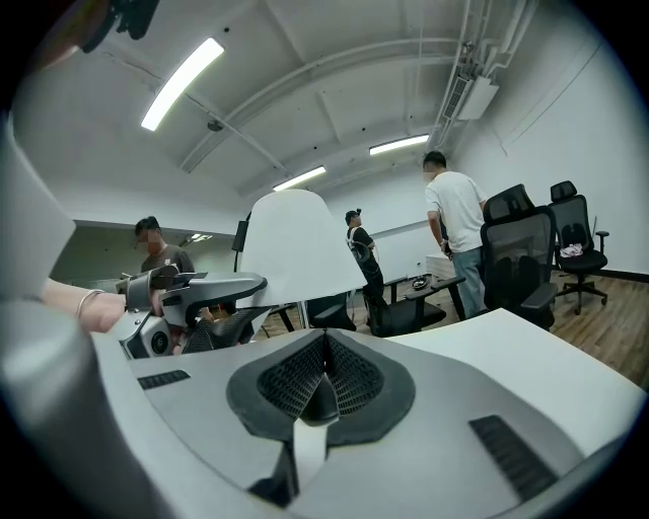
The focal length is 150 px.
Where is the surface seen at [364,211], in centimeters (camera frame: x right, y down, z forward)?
(101.5, -115.1, 396.8)

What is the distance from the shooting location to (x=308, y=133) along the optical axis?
2571 millimetres

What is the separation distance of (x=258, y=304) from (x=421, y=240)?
14.212ft

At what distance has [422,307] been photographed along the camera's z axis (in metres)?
0.91

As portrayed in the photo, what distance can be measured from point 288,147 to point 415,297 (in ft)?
11.39

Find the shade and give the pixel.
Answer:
(295, 249)

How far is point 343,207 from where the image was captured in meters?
4.12

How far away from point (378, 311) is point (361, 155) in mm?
3516

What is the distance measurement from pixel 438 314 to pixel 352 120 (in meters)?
3.31

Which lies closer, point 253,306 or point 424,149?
point 253,306

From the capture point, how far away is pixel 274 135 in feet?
7.89

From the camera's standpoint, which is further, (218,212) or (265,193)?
(265,193)

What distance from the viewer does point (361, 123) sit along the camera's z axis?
2.43 m

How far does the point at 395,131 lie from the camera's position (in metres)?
2.52

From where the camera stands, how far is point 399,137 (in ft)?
8.45

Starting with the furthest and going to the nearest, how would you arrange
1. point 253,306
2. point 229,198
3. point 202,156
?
point 229,198, point 202,156, point 253,306

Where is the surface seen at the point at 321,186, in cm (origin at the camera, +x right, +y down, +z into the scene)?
(-12.1, -185.8, 398.0)

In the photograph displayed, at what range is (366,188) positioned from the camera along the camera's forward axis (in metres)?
3.92
